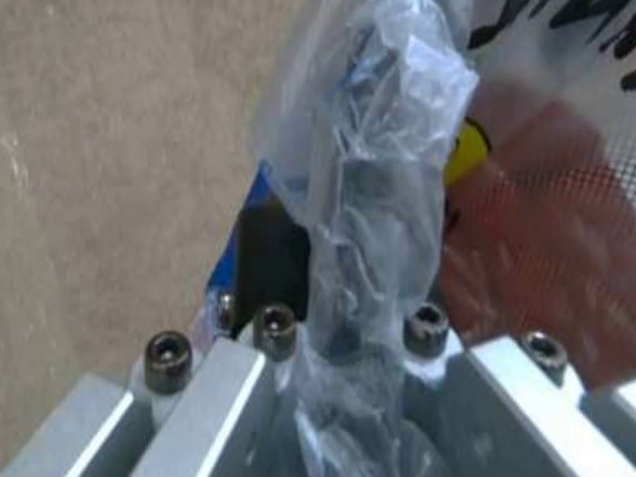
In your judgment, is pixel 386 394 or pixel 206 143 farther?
pixel 206 143

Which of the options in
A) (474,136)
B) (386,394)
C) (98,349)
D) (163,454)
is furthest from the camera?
(98,349)

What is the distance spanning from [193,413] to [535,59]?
152mm

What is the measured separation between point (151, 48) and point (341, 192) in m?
0.456

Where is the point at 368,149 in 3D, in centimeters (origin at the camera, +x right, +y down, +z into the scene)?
(0.9, -1.2, 9.9)

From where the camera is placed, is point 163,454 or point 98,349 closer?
point 163,454

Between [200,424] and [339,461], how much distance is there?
0.026m

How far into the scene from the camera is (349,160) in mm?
99

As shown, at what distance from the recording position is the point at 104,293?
1.379 feet

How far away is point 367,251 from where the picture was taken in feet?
0.326

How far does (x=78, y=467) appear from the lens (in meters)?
0.072

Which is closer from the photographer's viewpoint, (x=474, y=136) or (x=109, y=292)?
(x=474, y=136)

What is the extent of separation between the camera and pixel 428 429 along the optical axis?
99mm

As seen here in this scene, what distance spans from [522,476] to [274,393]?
0.127ft

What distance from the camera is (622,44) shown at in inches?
7.04

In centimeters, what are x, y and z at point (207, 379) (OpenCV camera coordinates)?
(-1.7, 1.7, 8.4)

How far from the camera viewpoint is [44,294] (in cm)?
39.9

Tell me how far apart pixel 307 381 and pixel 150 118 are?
0.429 meters

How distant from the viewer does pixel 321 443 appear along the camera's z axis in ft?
0.301

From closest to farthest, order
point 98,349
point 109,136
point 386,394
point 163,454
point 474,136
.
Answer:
point 163,454
point 386,394
point 474,136
point 98,349
point 109,136

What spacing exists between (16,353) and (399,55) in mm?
377

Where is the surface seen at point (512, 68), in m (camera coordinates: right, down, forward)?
(0.064, -0.043, 0.183)

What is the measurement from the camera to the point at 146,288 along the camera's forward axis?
1.433 ft
